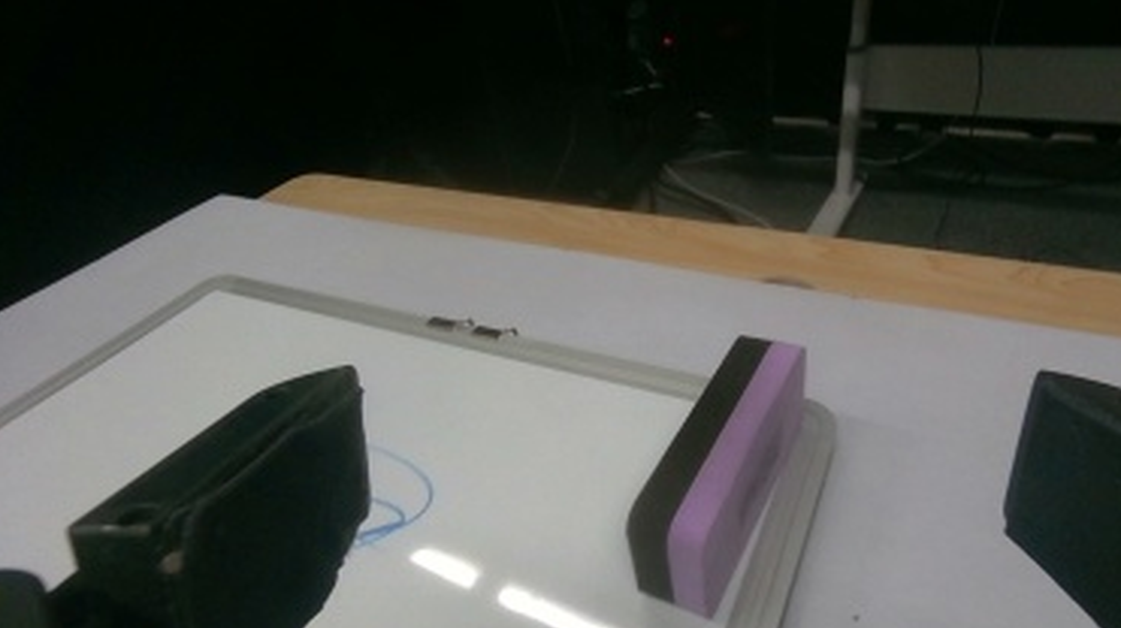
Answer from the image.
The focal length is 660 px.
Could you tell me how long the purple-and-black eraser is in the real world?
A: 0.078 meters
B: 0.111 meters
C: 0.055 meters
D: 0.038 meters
B
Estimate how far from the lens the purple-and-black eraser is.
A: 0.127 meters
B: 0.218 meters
B
